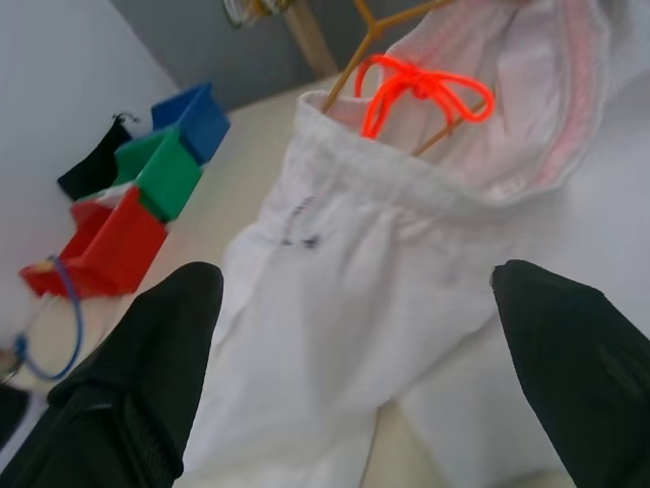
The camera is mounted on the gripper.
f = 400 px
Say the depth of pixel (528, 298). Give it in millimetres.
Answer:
83
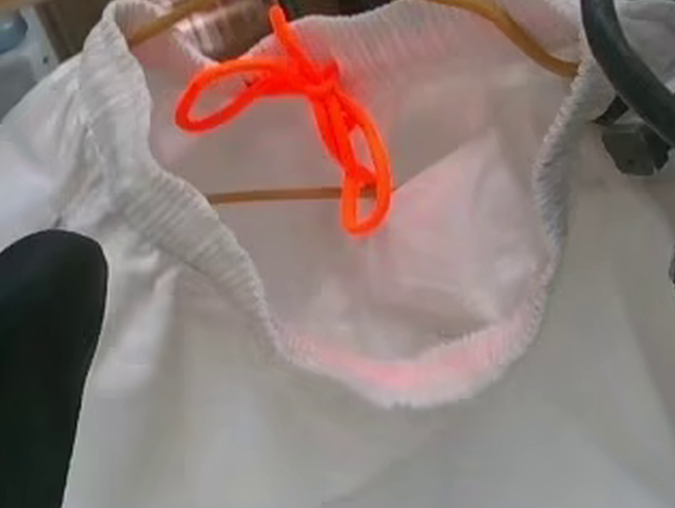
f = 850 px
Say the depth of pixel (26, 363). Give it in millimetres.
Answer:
77
